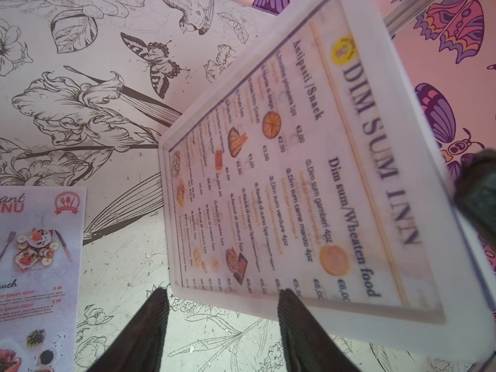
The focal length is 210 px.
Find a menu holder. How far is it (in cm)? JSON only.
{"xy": [308, 188], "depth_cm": 11.4}
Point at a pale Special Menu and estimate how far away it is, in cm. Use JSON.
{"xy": [292, 207], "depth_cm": 12.1}
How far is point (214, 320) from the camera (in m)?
0.235
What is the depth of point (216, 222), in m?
0.171
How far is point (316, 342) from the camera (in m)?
0.064
